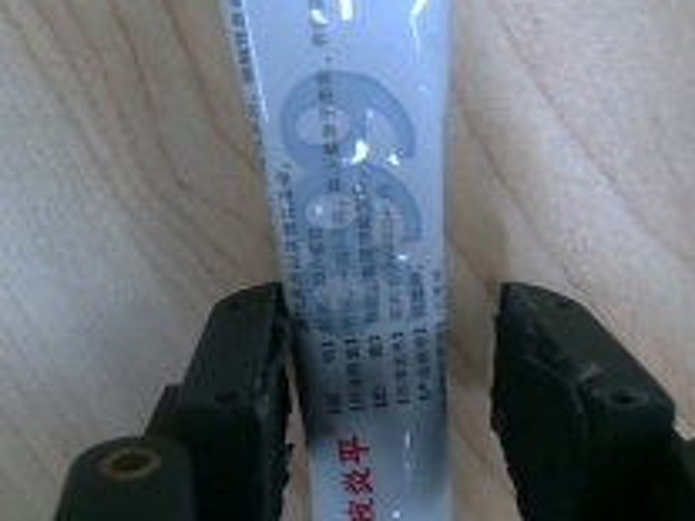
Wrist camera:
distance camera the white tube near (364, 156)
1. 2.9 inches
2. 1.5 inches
1
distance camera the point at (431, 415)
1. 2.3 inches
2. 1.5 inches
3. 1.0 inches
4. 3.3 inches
4
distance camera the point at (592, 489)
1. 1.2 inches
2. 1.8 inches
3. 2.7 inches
3
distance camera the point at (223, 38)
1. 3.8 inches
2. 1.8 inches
1
